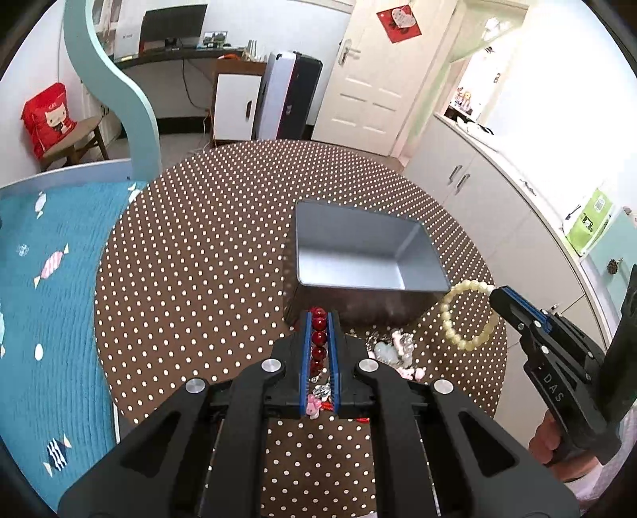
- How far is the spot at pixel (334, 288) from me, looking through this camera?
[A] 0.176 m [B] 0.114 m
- [A] 0.176 m
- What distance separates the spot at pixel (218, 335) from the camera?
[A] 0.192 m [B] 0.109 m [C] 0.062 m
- [A] 0.192 m
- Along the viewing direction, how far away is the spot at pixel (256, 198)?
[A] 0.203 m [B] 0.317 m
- [B] 0.317 m
